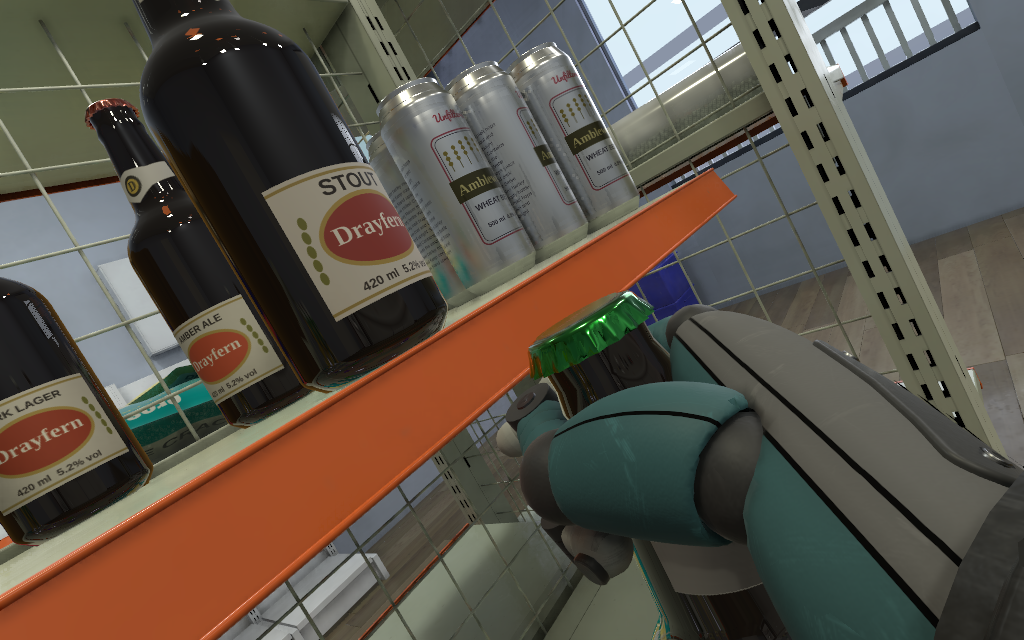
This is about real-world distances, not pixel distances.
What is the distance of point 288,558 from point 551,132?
1.353 ft

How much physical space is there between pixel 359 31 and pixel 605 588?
68.6cm

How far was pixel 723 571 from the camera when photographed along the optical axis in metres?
0.101

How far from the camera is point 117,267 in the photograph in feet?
7.946

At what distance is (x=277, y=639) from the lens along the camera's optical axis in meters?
2.077

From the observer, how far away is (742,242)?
3.502m

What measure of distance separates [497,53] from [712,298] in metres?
2.438

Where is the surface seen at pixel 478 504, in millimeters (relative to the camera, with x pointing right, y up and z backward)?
(-63, -347, -985)

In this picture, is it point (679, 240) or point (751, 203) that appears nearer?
point (679, 240)

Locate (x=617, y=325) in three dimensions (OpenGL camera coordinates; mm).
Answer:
(21, -1, -103)

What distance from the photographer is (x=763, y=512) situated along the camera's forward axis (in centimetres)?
6.3

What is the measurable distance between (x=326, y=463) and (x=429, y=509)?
3037 mm

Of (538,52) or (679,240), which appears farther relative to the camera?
(538,52)

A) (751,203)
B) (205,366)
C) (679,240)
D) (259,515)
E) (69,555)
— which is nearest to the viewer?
(69,555)

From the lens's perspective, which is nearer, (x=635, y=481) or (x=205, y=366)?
(x=635, y=481)

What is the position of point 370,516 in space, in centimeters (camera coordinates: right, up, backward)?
(-79.5, -110.5, -294.7)

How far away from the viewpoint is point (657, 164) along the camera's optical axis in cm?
57.0

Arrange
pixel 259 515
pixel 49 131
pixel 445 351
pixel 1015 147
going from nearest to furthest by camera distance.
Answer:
pixel 259 515, pixel 445 351, pixel 49 131, pixel 1015 147

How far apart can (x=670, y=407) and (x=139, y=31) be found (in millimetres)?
606

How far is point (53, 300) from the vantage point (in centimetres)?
228.0

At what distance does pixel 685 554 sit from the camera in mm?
103

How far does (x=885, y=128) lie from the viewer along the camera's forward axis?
2852 mm

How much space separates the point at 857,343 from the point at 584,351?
2.555 m
